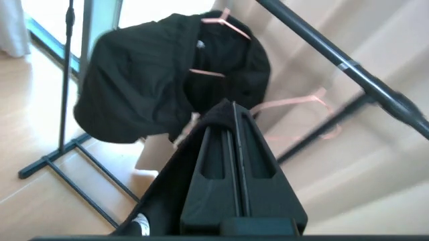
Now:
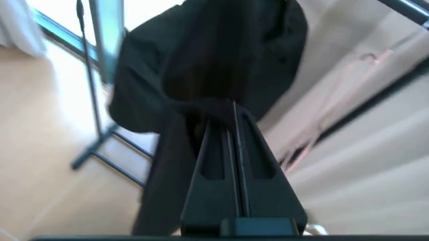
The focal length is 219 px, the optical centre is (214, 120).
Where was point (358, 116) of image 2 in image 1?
[302, 148]
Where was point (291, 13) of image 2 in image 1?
[254, 52]
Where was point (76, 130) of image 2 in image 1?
[37, 136]
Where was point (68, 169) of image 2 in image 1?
[14, 177]
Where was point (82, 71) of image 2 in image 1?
[59, 78]
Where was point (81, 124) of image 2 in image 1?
[44, 131]
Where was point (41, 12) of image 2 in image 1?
[35, 20]
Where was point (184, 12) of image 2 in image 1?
[160, 31]
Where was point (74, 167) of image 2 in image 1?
[21, 176]
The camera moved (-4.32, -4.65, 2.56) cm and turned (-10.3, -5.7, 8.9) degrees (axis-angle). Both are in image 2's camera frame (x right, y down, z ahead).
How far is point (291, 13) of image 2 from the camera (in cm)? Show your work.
Same point in image 1: (254, 52)
Lens distortion: small
With the camera's turn undone = (254, 52) rotated by (10.3, 5.7, -8.9) degrees = (266, -4)
Disparity in x = 266 - 291 = -25 px
Pixels from centre = 266 - 214 = 52 px
Depth = (focal length × move right - pixels from centre × move ahead) / disparity = (219 × (-4.32) - 52 × 2.56) / (-25) = (-946.08 - 133.12) / (-25) = -1079.2 / (-25) = 43.2 cm
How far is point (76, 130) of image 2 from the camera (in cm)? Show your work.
Same point in image 1: (37, 136)
Lens distortion: small
With the camera's turn undone = (37, 136) rotated by (10.3, 5.7, -8.9) degrees = (73, 121)
Disparity in y = 121 - 130 = -9 px, too small to triangulate
Depth ≈ 123.4 cm
